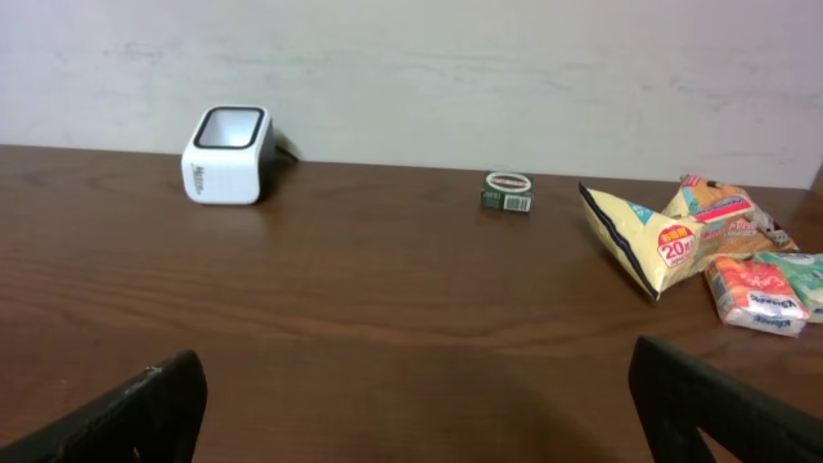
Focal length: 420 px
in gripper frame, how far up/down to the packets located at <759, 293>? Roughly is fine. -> It's 0.13 m down in the gripper's frame.
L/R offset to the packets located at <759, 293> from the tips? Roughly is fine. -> 0.31 m to the right, approximately.
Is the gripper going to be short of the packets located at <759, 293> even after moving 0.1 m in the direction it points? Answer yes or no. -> Yes.
